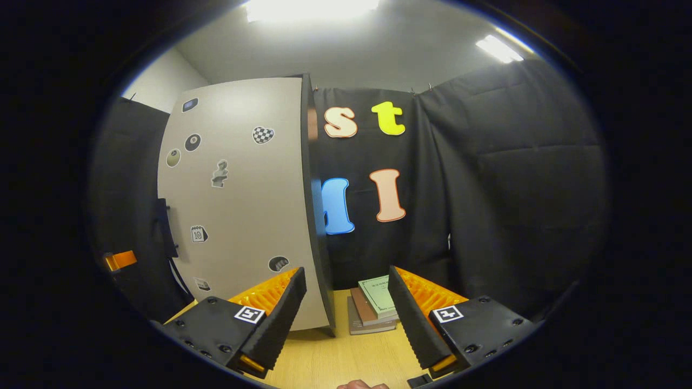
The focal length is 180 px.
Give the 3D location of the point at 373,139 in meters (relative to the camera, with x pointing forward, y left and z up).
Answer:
(0.920, -0.152, 0.384)

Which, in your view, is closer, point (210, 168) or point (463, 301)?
point (463, 301)

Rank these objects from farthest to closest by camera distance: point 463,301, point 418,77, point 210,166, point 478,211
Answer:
point 418,77 → point 478,211 → point 210,166 → point 463,301

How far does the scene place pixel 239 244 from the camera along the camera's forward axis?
12.04 inches

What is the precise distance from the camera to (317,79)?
878mm

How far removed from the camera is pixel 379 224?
0.88 m

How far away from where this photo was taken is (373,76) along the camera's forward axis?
99.3 cm

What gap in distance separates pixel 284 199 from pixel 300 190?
3.8 centimetres

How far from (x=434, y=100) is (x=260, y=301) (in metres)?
1.29

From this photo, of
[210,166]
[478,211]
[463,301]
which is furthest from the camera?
[478,211]

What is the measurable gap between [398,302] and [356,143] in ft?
2.95

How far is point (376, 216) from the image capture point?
0.88 metres

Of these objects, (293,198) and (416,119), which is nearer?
(293,198)

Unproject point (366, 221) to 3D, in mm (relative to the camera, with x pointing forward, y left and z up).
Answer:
(863, -97, -129)

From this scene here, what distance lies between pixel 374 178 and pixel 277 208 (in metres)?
0.65

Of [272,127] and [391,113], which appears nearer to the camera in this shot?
[272,127]

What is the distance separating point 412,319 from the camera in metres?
0.07

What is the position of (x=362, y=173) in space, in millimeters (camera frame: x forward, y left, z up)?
(884, -80, 147)

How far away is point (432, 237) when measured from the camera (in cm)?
85.3

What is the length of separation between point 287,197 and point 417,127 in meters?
1.00

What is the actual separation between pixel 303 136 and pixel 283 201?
0.16 meters

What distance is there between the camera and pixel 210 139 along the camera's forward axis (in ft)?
0.91

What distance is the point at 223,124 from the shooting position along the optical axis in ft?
0.94
